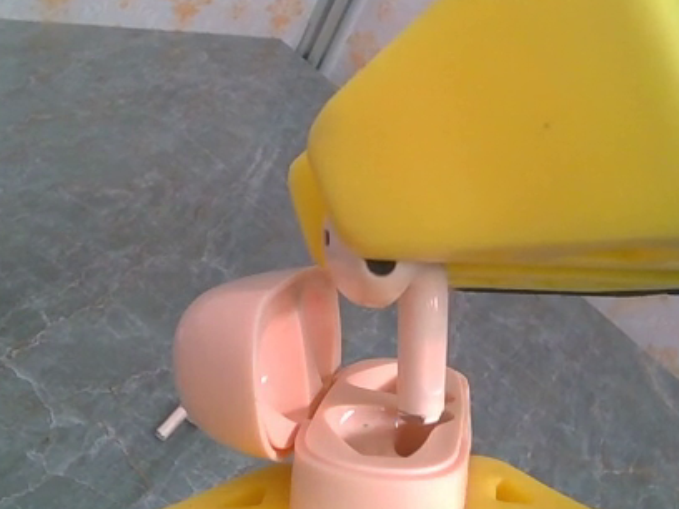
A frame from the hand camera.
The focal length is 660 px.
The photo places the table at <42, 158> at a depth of 43 cm.
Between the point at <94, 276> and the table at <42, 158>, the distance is 11 cm.
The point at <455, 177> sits 6 cm from the camera.
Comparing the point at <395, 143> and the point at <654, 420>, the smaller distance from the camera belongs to the point at <395, 143>.
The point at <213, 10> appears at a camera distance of 71 cm.
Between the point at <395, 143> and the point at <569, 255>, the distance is 2 cm.
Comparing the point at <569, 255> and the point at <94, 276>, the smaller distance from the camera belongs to the point at <569, 255>.
